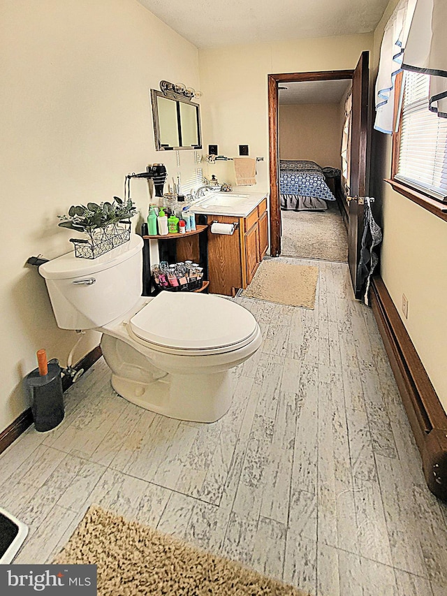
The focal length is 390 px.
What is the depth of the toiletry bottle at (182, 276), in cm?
294.7
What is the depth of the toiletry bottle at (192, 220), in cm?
306.4
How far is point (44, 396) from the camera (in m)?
1.847
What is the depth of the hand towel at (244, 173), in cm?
400.8
